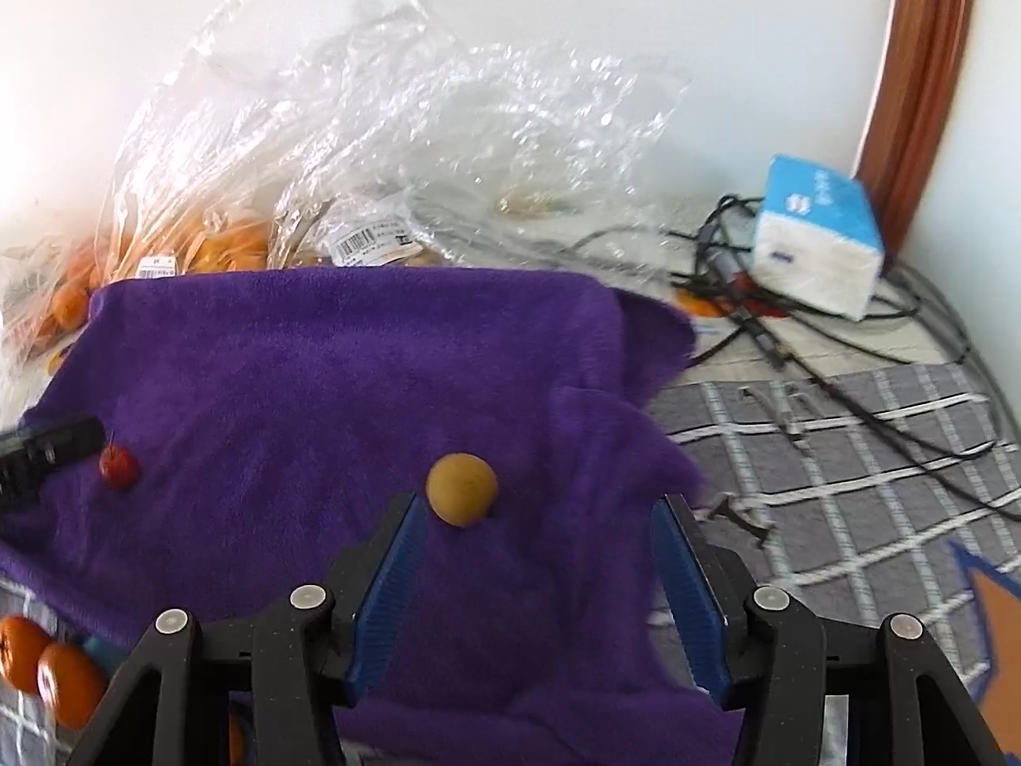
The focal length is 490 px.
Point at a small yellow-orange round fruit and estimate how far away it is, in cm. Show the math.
Position in the image: (461, 490)
Endpoints: (443, 520), (478, 457)
Apparent size = sqrt((478 - 443)**2 + (520 - 457)**2) = 72 px
True size ~ 2.8 cm
Distance from the camera = focal length * true size / apparent size = 490 * 2.8 / 72 = 19.1 cm
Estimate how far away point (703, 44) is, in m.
0.30
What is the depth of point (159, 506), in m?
0.18
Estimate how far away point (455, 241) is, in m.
0.27
